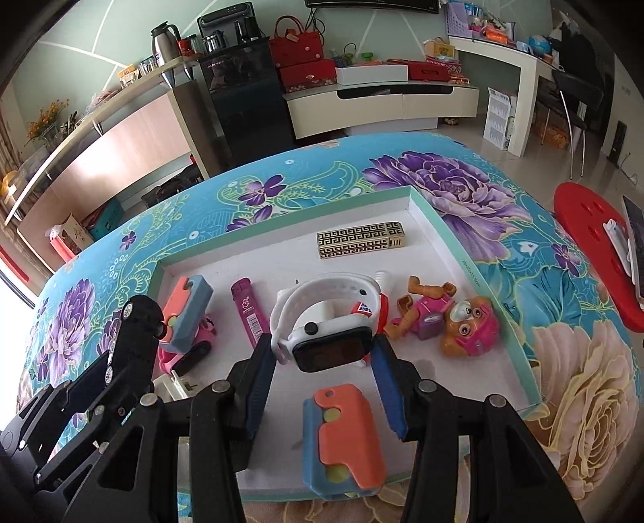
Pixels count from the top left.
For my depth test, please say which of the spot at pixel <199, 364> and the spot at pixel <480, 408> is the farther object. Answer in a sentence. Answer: In terms of distance to the camera, between the spot at pixel <199, 364> and the spot at pixel <480, 408> the larger belongs to the spot at pixel <199, 364>.
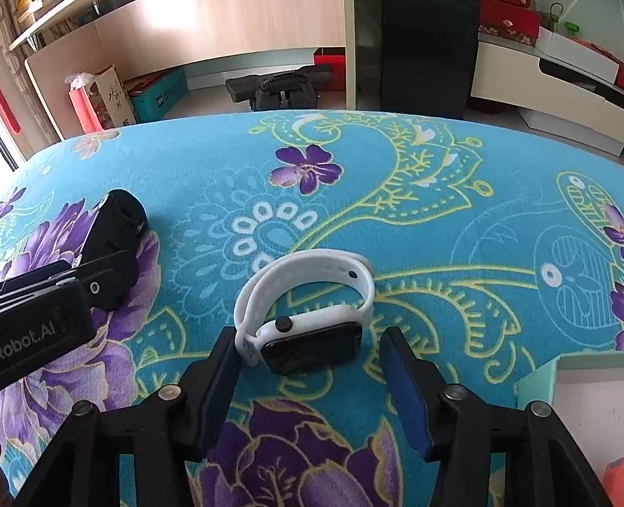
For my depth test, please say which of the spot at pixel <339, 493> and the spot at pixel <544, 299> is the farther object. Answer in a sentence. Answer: In terms of distance to the camera, between the spot at pixel <339, 493> and the spot at pixel <544, 299> the larger belongs to the spot at pixel <544, 299>.
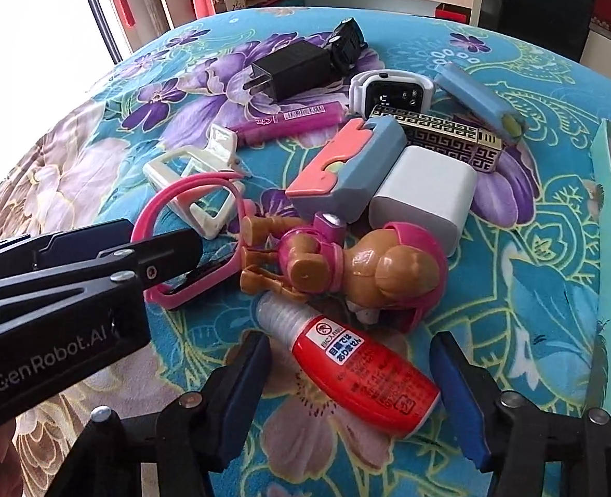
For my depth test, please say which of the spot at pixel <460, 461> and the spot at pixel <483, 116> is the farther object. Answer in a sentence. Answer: In terms of distance to the camera, between the spot at pixel <460, 461> and the spot at pixel <483, 116> the larger belongs to the spot at pixel <483, 116>.
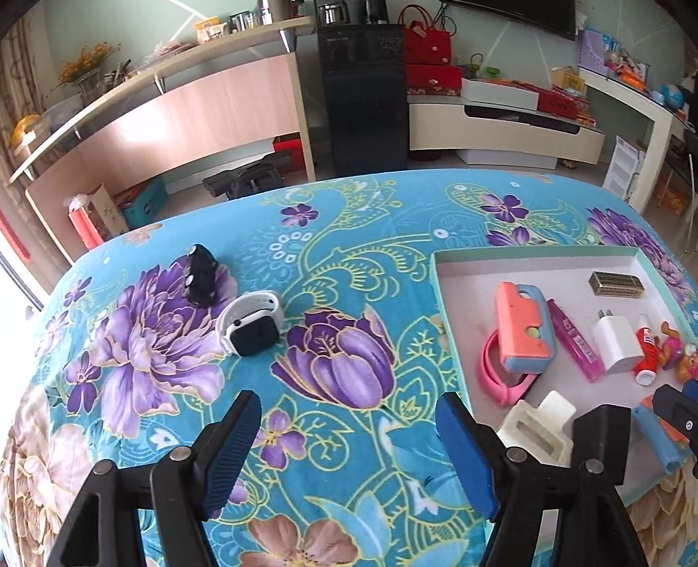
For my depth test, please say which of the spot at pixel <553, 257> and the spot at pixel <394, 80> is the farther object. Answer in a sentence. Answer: In terms of distance to the camera, between the spot at pixel <553, 257> and the spot at pixel <394, 80> the larger belongs to the spot at pixel <394, 80>.
